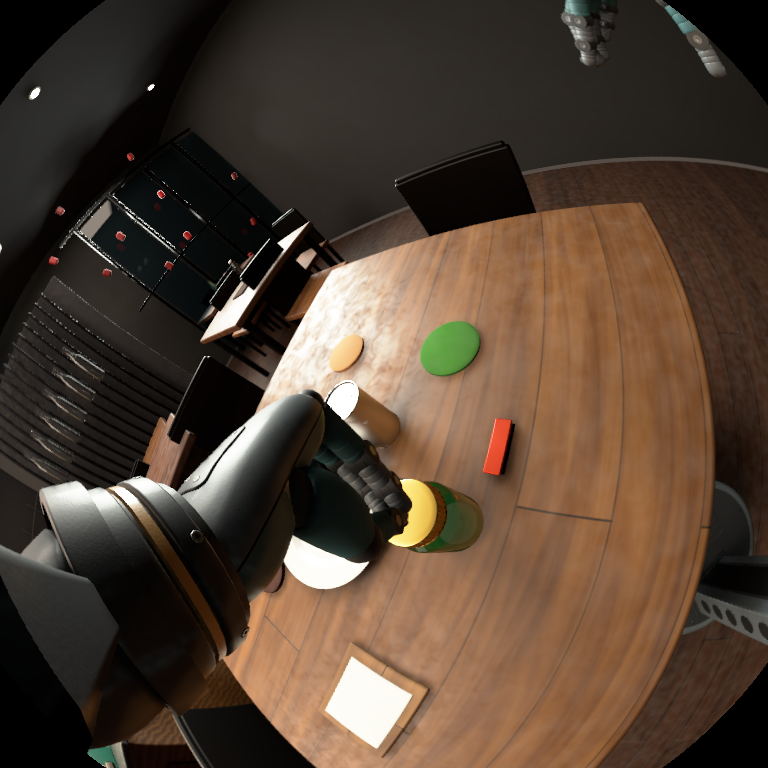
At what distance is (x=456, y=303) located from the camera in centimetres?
52.2

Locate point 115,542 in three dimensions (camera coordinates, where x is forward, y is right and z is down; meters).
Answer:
(0.031, -0.051, 0.030)

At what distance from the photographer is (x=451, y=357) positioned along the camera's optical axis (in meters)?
0.456

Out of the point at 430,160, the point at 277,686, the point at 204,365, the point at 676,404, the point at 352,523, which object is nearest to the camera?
the point at 352,523

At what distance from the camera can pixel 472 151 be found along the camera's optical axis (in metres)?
0.587

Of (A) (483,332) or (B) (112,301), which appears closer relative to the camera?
(A) (483,332)

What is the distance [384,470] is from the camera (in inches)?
6.38

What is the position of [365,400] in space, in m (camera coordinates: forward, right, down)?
(0.397, -0.026, 0.023)

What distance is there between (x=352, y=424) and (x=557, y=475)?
0.276 m

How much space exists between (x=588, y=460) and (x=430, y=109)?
292.1 cm

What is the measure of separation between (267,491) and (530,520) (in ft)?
1.025

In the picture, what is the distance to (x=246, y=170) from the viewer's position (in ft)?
9.152

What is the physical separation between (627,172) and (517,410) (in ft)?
8.488

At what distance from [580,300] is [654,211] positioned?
1809 mm

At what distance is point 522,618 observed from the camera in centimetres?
21.6

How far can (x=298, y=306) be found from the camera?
5.975 ft

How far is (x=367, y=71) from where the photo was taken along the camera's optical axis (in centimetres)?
143.1

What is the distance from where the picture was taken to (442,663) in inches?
8.92

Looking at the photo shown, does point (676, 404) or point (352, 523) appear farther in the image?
point (676, 404)

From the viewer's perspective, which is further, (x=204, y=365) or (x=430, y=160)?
(x=430, y=160)

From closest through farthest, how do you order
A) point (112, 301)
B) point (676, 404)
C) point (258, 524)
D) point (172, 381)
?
point (258, 524)
point (676, 404)
point (172, 381)
point (112, 301)

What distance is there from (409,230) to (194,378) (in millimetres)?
2307

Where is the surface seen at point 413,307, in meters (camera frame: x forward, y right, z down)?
(0.591, 0.063, -0.163)
